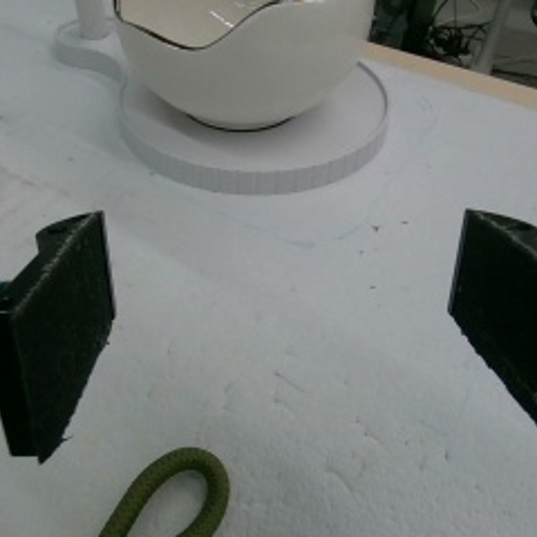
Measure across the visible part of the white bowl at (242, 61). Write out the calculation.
Actual size ≈ 11.4 cm
Opposite edges: (130, 64), (354, 64)
Size in the image = 354 − 130 = 224 px
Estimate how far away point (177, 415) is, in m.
0.174
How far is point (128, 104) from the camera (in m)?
0.291
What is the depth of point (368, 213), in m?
0.248
